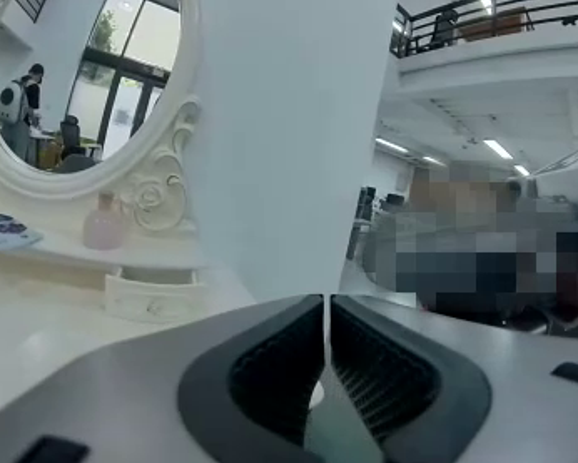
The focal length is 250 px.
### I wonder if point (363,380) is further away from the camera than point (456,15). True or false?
false

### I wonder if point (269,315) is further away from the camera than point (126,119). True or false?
false

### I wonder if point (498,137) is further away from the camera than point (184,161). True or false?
true

